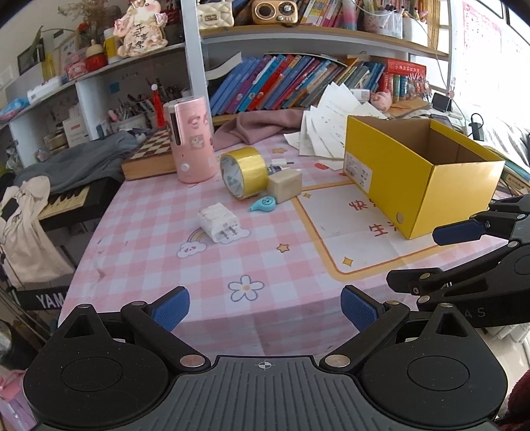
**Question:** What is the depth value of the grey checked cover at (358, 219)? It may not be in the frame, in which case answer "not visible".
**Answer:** not visible

**Question:** At which pixel can you see the pink cylinder, and how far away, in centimeters? It may not be in the frame, in which case answer "not visible".
**Answer:** (192, 139), 41.2 centimetres

**Question:** Compute the depth of the gold tape roll in camera coordinates. It may not be in the frame, in which case answer "not visible".
**Answer:** 35.4 centimetres.

